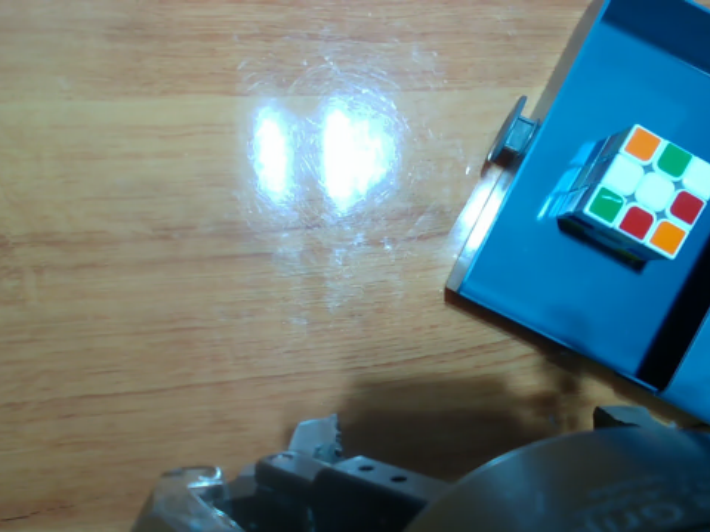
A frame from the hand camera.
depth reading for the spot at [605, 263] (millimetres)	422
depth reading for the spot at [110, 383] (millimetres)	422
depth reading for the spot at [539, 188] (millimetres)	422
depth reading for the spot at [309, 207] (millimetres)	423
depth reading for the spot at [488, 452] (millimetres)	428
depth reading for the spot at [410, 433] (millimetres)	427
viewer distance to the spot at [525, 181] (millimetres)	423
